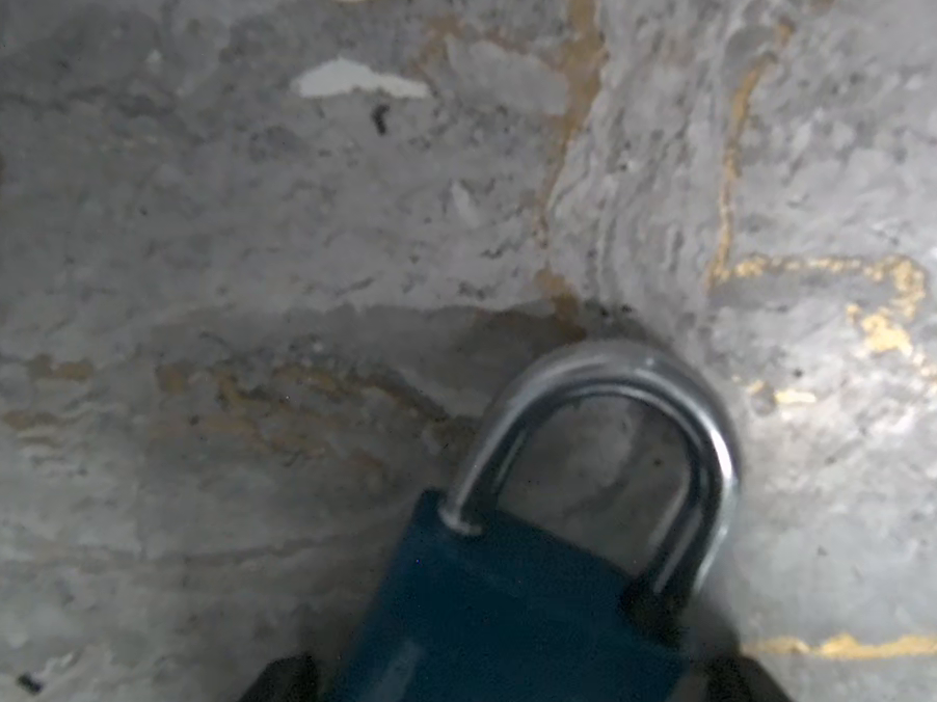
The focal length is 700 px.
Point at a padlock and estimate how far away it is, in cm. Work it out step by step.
Pixel: (514, 666)
Opposite edges: (408, 527), (691, 662)
Span in pixels = sqrt((691 - 408)^2 + (662 - 527)^2) = 314 px
True span ≈ 3.6 cm
Distance from the camera = focal length * true span / span in pixels = 700 * 3.6 / 314 = 8.0 cm
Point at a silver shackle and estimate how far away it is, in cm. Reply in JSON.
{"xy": [605, 367], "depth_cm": 8.0}
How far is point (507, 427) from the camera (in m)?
0.081
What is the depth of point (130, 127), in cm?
8.1
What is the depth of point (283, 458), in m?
0.090
